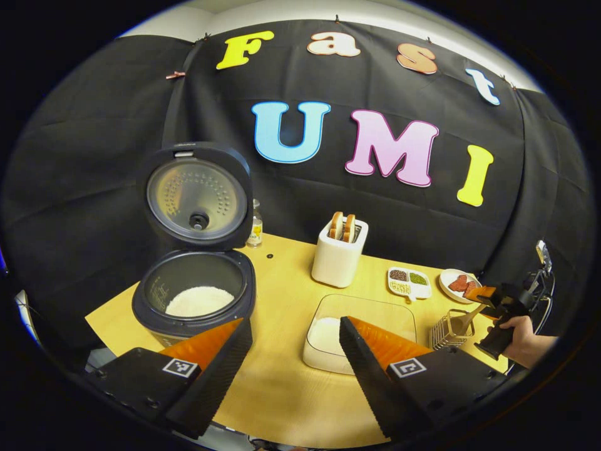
In camera coordinates, the surface at (261, 178) has a depth of 83.4 cm.
The Euclidean distance from the surface at (261, 178) to the surface at (334, 299) measures 64.8 cm.
From where the picture was taken, the surface at (283, 337) is about 37.5 cm away.
The distance separating the surface at (158, 334) and the surface at (283, 337) is roughly 26.8 cm.
